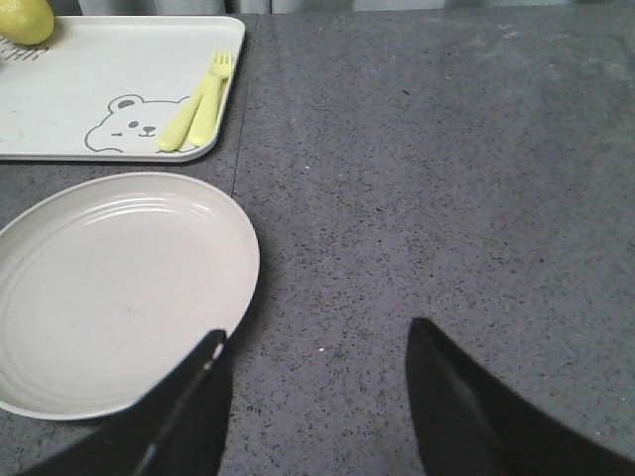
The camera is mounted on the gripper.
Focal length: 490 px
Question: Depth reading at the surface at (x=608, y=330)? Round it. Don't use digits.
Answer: thirty-two centimetres

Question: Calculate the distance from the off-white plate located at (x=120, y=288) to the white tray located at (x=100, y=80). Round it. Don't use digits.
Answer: twenty-nine centimetres

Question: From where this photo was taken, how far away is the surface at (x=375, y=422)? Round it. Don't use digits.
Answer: twenty-eight centimetres

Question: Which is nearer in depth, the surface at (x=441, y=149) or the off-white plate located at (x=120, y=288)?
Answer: the off-white plate located at (x=120, y=288)

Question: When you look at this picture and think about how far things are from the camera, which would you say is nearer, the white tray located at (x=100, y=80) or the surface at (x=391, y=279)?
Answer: the surface at (x=391, y=279)

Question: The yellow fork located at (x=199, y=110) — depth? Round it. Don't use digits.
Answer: forty-eight centimetres

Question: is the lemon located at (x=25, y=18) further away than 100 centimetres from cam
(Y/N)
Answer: N

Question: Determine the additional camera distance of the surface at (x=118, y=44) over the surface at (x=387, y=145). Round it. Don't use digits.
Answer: thirteen centimetres

